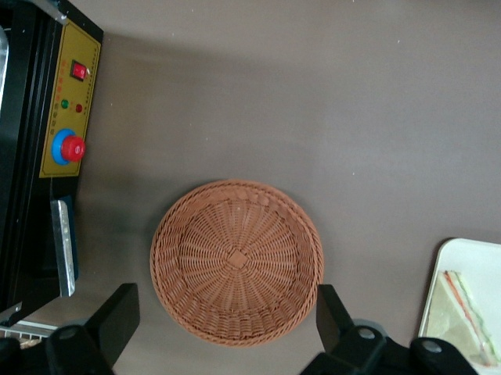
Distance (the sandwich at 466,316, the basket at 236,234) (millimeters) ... 446
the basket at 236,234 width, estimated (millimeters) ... 293
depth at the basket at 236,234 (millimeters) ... 542
